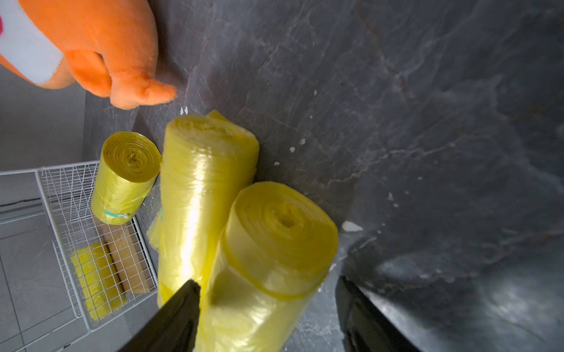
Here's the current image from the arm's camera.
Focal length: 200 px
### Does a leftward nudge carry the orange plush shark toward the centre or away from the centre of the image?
away from the centre

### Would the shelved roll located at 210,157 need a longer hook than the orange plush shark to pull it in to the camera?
no

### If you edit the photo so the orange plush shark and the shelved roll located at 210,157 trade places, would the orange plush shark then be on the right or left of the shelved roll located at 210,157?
right

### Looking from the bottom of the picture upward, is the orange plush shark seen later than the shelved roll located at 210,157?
yes

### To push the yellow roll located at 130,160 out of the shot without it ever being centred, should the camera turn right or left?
right

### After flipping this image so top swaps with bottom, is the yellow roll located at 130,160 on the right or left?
left

